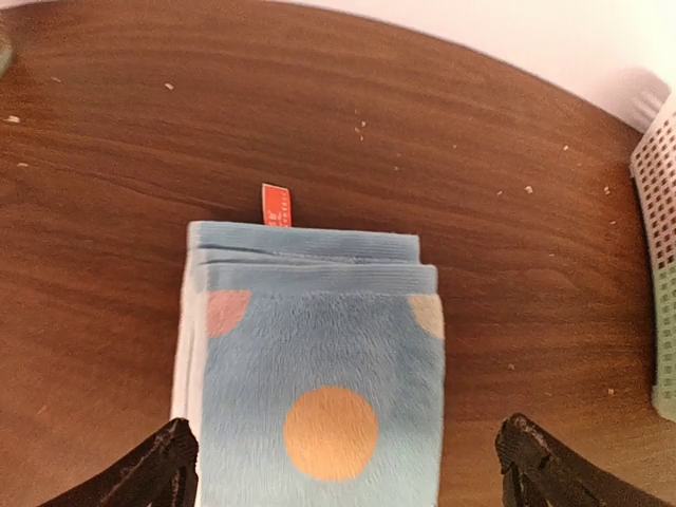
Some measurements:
**Question:** Does the distance from the fingertips to the towel at (308, 374), in a straight line, come to more than 3.7 centimeters?
Options: No | Yes
**Answer:** Yes

**Question:** The small red sewn-in tag left of the jaws?
Options: No | Yes
**Answer:** Yes

**Question:** From the small red sewn-in tag, which vertical direction in the image leads to the towel at (308, 374)? Say up or down.
Options: down | up
**Answer:** down

